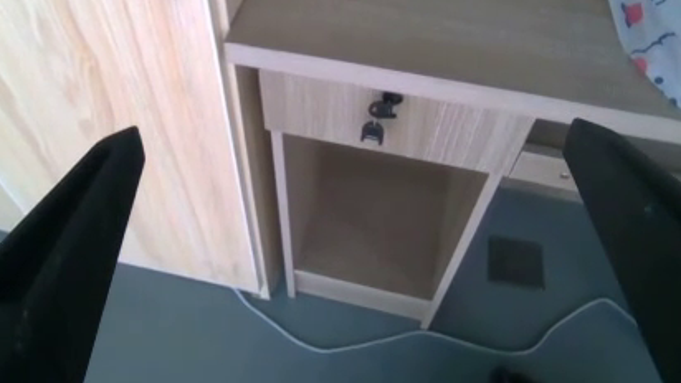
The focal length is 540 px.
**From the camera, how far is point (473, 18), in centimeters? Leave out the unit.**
55.2

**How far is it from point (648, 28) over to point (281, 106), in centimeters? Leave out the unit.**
36.2

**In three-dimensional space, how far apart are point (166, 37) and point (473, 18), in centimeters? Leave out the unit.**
31.2

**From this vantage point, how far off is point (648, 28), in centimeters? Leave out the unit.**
50.9

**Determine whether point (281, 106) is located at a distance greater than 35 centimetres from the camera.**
Yes.

